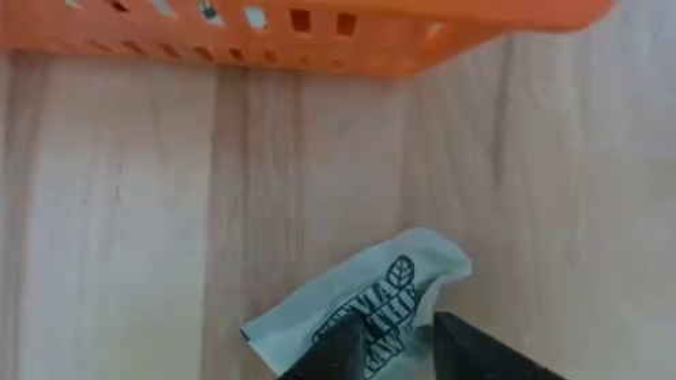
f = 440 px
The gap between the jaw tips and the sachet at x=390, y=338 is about 0.3 centimetres.
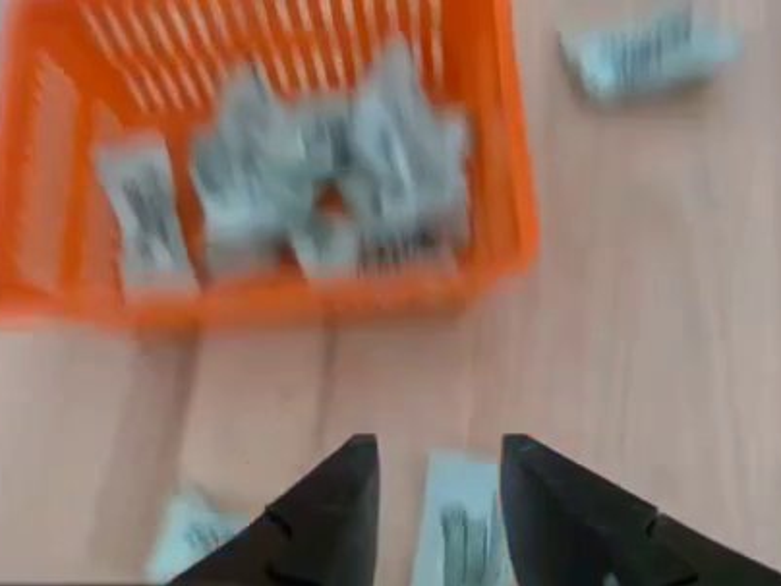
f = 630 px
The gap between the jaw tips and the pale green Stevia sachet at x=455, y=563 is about 8.9 centimetres.
